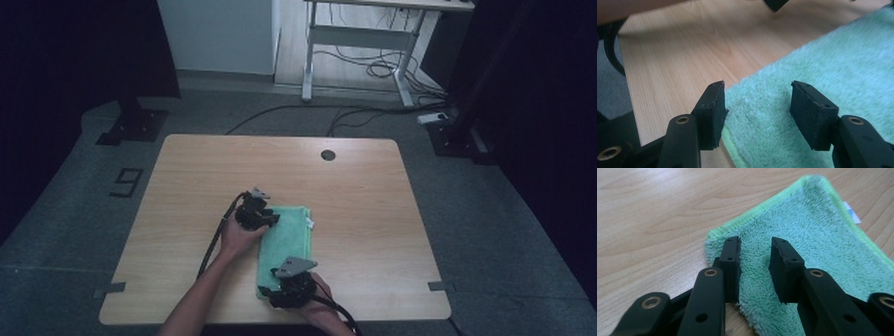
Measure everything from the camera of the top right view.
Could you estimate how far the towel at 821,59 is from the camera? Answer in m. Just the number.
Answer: 0.137
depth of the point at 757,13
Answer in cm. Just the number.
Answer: 19.0
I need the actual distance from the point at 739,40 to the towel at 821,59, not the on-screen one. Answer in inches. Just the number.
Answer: 3.3
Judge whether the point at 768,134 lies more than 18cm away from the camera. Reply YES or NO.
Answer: NO
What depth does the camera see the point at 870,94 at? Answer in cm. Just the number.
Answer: 11.4
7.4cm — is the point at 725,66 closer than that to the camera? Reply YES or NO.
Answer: NO
